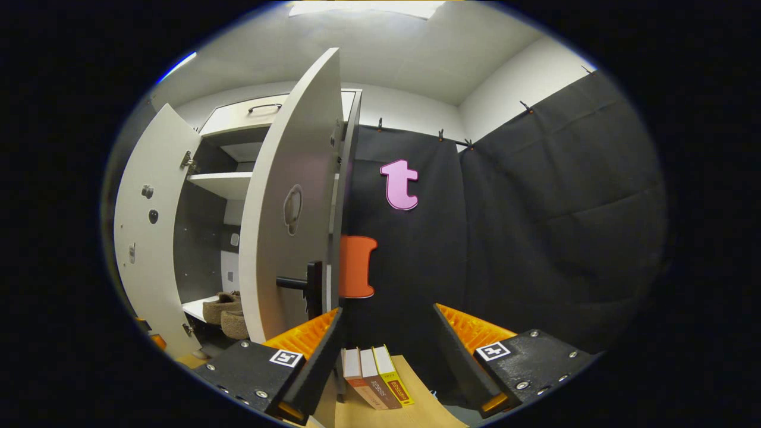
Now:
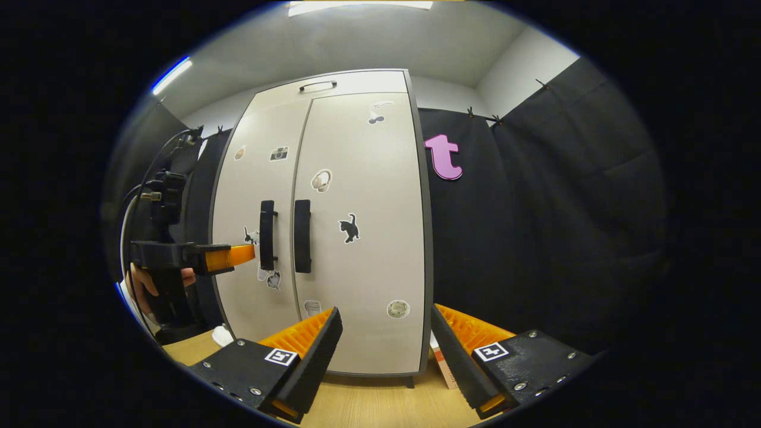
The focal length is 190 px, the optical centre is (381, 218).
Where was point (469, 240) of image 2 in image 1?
[415, 275]
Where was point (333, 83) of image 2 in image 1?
[278, 106]
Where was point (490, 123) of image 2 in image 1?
[460, 149]
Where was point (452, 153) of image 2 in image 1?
[409, 181]
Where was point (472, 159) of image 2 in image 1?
[431, 189]
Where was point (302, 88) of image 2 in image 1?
[251, 110]
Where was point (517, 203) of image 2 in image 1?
[475, 237]
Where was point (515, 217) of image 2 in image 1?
[471, 253]
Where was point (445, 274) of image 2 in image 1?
[386, 308]
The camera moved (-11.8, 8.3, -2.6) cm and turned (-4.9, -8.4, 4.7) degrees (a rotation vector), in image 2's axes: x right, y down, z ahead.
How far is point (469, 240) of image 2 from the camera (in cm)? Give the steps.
Same point in image 1: (415, 275)
Lens distortion: too large to triangulate
Depth: about 78.8 cm
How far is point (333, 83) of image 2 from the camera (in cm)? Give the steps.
Same point in image 1: (278, 106)
Lens distortion: too large to triangulate
Depth: about 42.0 cm
